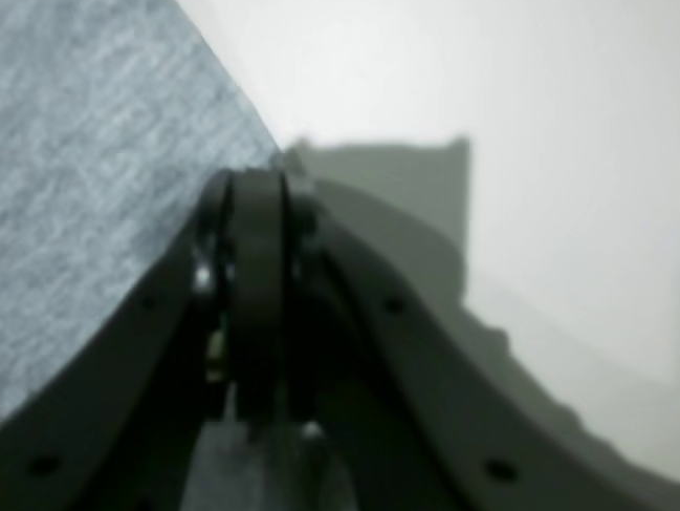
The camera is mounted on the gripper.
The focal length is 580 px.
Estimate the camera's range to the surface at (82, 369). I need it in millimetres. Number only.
66
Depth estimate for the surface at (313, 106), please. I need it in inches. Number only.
5
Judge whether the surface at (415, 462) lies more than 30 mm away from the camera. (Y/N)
Y.
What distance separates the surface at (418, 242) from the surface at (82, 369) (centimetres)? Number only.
7
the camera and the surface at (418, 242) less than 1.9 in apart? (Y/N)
N.
